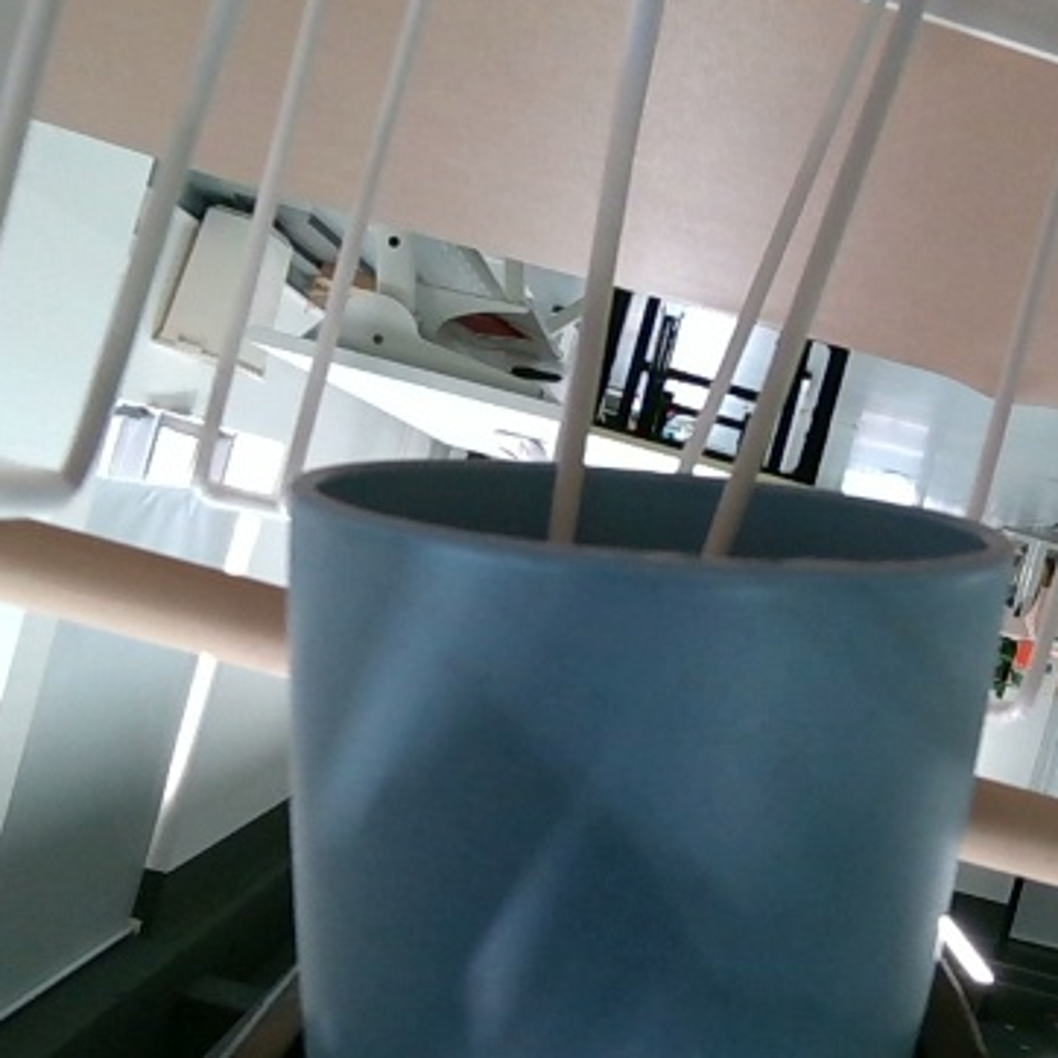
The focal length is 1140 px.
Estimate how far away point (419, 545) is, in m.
0.103
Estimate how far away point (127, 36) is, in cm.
41.9
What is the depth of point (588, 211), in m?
0.498
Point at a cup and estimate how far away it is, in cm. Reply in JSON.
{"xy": [632, 851], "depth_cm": 10.6}
